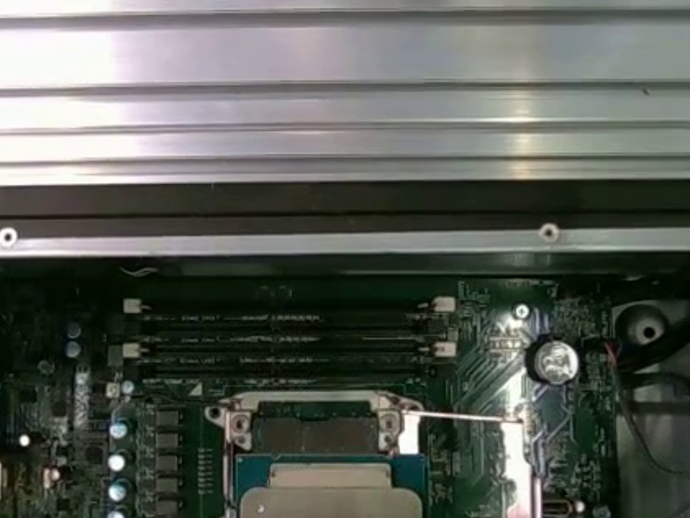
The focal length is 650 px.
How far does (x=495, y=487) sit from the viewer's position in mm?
305

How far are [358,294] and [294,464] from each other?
161 millimetres

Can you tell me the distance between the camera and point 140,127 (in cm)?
33.8

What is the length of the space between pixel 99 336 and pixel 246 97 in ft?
0.475

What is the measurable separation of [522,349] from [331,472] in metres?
0.184

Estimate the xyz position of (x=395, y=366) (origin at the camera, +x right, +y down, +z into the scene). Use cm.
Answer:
(2.4, 5.1, 30.7)

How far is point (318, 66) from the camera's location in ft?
1.139

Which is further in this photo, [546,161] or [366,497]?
[546,161]

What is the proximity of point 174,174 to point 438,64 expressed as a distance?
5.91 inches

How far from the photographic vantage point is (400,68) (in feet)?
1.147

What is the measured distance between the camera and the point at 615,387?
31.3 cm

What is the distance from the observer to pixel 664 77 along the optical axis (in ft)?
1.169

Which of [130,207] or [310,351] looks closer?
[130,207]

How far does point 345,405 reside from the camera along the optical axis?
0.304 m

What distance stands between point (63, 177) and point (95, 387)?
0.113m

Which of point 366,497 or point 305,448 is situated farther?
point 305,448

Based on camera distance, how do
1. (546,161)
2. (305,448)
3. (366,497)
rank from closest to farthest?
(366,497) → (305,448) → (546,161)

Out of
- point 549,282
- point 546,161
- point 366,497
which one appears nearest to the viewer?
point 366,497

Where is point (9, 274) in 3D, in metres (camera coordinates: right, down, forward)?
(-0.155, 0.007, 0.288)

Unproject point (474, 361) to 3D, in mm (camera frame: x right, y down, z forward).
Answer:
(61, 49, 313)

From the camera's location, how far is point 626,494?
0.320m

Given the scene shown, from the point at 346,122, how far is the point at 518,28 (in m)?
0.104

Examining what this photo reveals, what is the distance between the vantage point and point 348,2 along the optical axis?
1.157 feet
